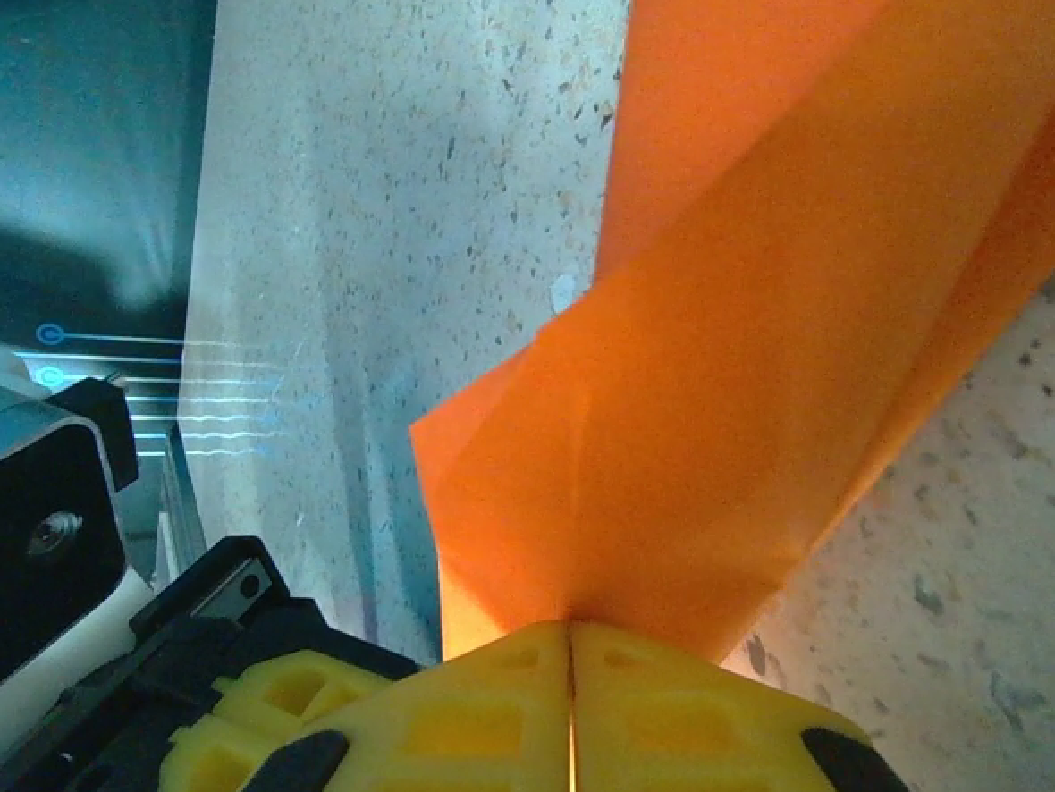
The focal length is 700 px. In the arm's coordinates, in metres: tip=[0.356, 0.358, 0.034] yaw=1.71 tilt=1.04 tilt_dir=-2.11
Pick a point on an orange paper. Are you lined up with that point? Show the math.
Orange paper: at (862, 152)
Going straight down, the gripper lands at: (689, 632)
Offset right in the picture: about 0.042 m
Offset up in the picture: about 0.056 m
Picture right, in the arm's axes = (cos(yaw), sin(yaw)) = (cos(1.71), sin(1.71)) = (-0.139, 0.990)
Picture up, in the arm's axes = (-sin(yaw), cos(yaw)) = (-0.990, -0.139)
Move = offset right * picture right + offset up * picture up = 0.042 * (-0.139, 0.990) + 0.056 * (-0.990, -0.139) = (-0.061, 0.034) m
Goal = tip + move = (0.356, 0.358) + (-0.061, 0.034) = (0.295, 0.392) m
Distance to move = sqrt((-0.061)^2 + 0.034^2) = 0.070 m
Lined up (within 0.02 m)? 0.070 >= 0.02, so no
